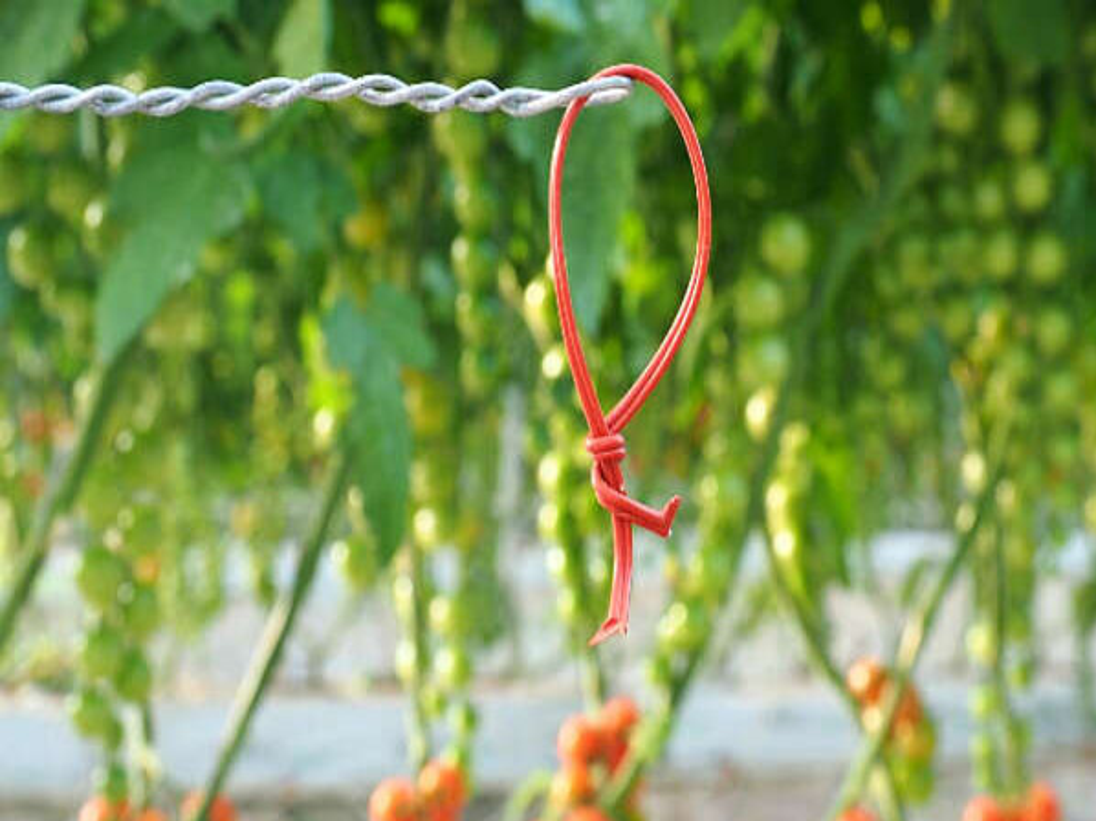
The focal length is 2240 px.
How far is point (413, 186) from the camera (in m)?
1.485
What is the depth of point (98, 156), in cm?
129.2
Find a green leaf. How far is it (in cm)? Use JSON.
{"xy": [378, 404], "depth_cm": 123.8}
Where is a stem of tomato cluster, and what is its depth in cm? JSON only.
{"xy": [272, 649], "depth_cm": 131.5}
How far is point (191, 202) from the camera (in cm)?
117.5
